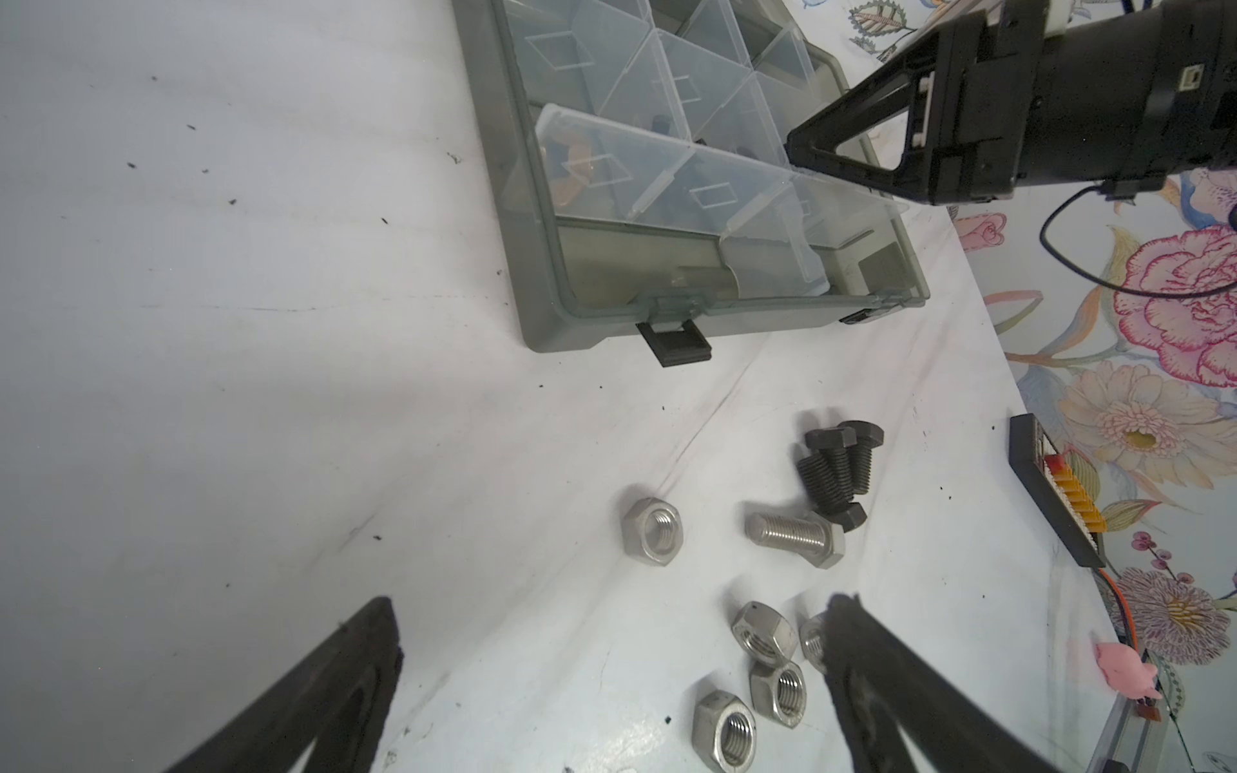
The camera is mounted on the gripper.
Input: Would a 1.8 cm slot accommodate the matching nut at column 762, row 632 widthwise?
A. No
B. Yes
Output: A
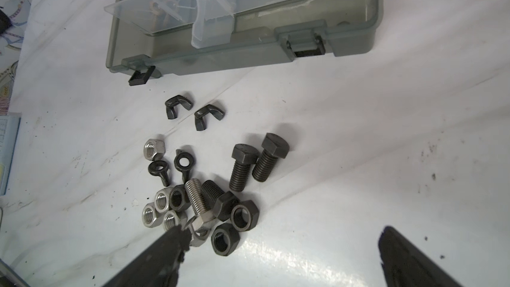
Input: Would a 1 cm slot accommodate the black nut at column 226, row 235 widthwise?
A. No
B. Yes
Output: A
